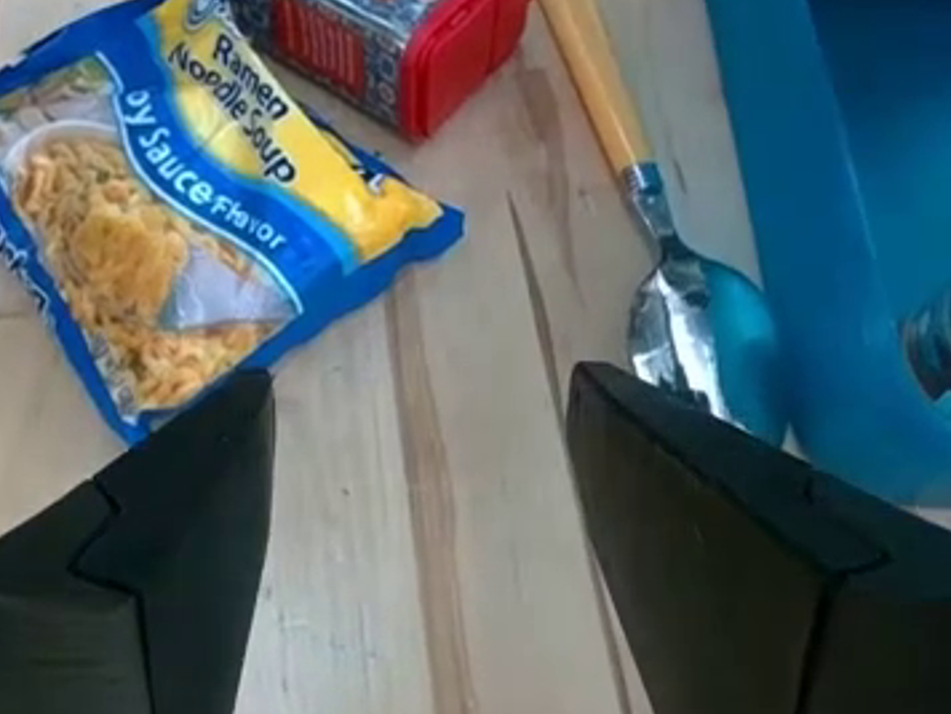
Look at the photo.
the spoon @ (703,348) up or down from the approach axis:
down
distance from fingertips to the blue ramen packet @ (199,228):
14 cm
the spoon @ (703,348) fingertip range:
16 cm
